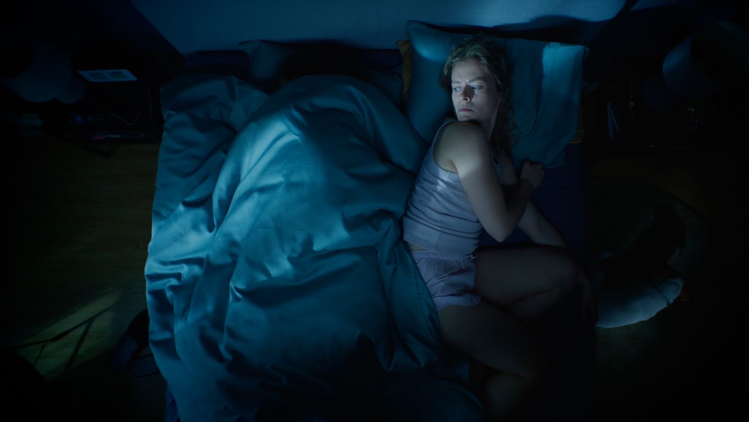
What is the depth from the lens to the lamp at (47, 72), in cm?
126.2
